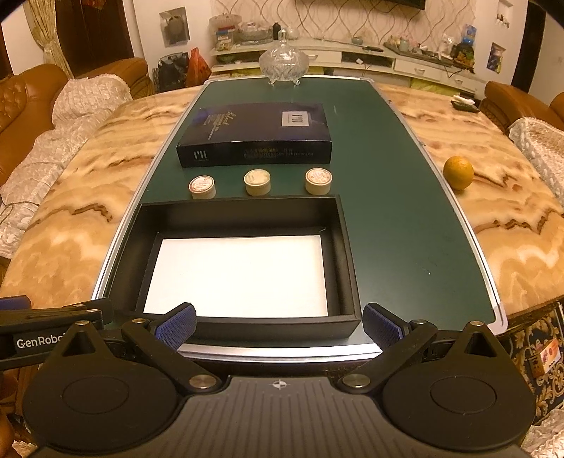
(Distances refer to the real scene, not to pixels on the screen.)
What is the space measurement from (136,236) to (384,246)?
13.31 inches

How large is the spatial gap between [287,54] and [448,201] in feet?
1.983

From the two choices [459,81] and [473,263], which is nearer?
[473,263]

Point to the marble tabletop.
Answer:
(511, 218)

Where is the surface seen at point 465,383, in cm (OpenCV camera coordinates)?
(4.6, 3.5, 4.6)

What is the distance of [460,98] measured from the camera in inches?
29.96

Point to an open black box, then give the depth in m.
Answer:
(243,211), 0.342 m

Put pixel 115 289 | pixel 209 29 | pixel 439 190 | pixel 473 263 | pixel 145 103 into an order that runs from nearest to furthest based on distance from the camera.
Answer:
pixel 115 289 < pixel 473 263 < pixel 439 190 < pixel 145 103 < pixel 209 29

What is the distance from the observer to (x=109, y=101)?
1.061 metres

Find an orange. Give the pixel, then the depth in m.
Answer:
(458,173), 0.398 m

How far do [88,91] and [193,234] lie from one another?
1.438 m

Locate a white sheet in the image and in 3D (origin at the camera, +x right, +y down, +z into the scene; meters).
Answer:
(240, 275), at (-0.049, 0.041, 0.327)

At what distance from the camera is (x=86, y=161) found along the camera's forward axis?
0.558 m

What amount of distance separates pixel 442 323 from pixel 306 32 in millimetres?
2411

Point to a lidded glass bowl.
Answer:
(284,63)

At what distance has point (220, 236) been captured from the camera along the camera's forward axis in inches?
14.30

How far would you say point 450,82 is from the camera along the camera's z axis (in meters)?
1.648

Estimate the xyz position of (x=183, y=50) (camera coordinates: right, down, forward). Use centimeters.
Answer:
(-84.5, -168.0, 174.0)

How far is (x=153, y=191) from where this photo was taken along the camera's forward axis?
43.3 centimetres

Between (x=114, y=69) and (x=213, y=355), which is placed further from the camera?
(x=114, y=69)

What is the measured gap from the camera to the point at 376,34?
5.512 ft

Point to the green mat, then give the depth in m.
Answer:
(395, 218), 0.377 m

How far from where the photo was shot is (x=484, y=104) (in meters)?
1.182
